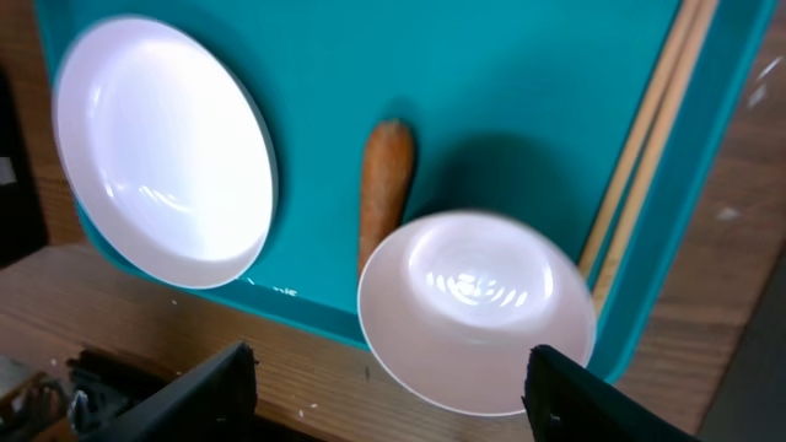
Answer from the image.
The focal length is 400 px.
Is the teal tray at column 511, row 75 less than 7 cm away from the gripper tips or not? Answer yes or no.
=> No
How far is the fingertip position from the bowl at column 165, row 147? (in centimetres)
=> 26.8
